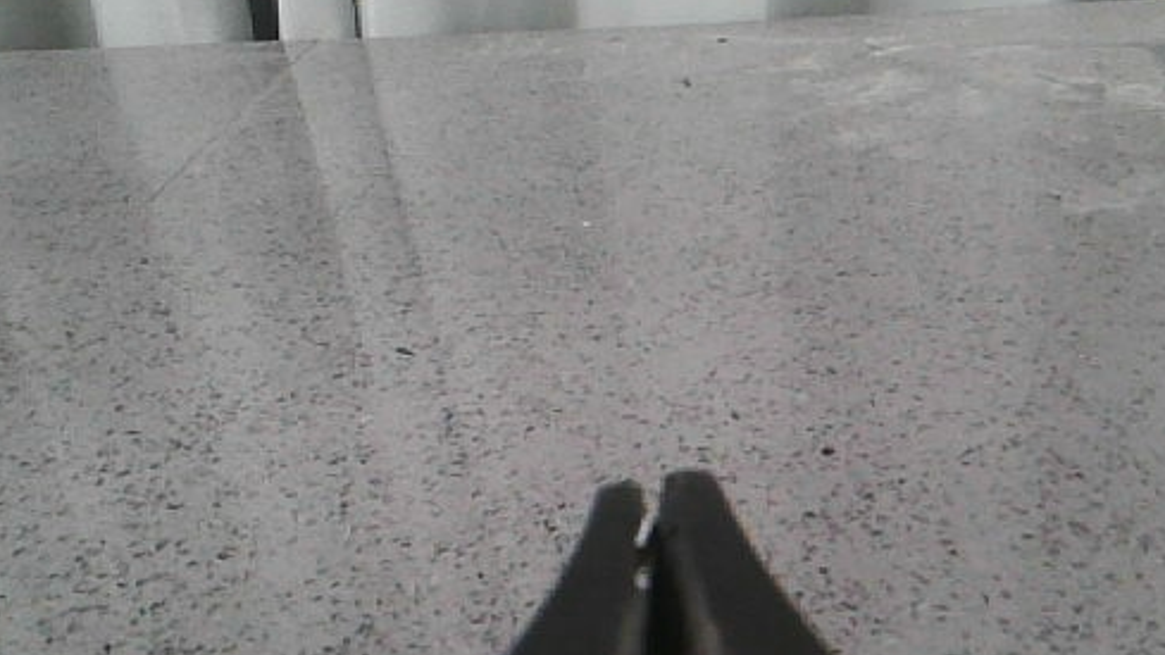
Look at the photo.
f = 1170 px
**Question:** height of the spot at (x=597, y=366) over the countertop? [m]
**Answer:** 0.000

